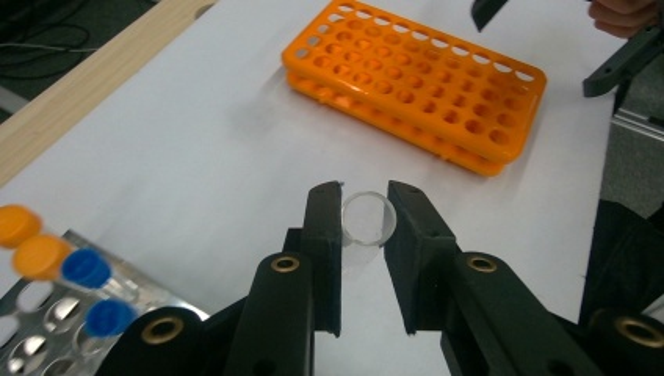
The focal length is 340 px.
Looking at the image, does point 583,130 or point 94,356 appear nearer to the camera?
point 94,356

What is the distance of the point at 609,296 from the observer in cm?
38.7

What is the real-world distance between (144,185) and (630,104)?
161.5 centimetres

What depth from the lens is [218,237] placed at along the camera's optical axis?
297 millimetres

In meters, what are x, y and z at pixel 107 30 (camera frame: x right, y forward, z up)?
(-0.926, 1.387, 0.650)

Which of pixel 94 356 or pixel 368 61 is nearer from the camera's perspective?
pixel 94 356

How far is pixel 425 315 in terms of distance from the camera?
8.1 centimetres

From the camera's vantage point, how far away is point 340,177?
0.328m

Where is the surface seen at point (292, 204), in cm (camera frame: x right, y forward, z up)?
(-3.7, 31.4, -1.5)

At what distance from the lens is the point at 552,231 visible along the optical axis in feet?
1.004

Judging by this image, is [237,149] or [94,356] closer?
[94,356]

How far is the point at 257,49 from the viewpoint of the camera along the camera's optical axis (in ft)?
1.348

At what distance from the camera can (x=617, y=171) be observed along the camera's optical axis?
1.124 meters

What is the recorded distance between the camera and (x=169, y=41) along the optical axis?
446mm

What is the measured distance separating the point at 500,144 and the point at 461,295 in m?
0.272

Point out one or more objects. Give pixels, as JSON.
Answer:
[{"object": "clear tube", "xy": [368, 218]}]

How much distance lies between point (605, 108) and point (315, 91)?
32.3 cm

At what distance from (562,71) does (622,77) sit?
24.5 cm
